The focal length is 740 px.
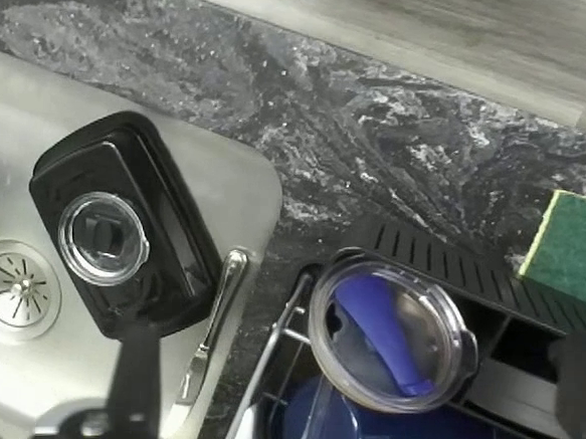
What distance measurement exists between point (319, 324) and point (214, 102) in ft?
0.761

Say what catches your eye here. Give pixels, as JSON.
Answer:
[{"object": "clear round lid", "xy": [358, 369]}]

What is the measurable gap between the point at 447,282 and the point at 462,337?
0.030m

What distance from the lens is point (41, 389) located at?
79.2 centimetres

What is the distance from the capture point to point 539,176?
521 millimetres

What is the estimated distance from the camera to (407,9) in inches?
24.19

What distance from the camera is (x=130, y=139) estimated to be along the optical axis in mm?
685

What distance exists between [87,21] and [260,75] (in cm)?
14.3

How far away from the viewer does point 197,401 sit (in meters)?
0.752

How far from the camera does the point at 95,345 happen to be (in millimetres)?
774

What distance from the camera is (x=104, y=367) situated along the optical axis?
30.58 inches

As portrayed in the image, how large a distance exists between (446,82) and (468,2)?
0.258 feet

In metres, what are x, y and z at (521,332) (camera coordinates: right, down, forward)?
(0.120, 0.060, 0.400)

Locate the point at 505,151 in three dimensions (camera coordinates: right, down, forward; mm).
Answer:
(143, -46, 523)

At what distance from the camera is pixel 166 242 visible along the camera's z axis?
0.679 meters

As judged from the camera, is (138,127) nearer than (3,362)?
Yes

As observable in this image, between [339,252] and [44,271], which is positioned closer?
[339,252]

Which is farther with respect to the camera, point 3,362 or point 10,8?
point 3,362
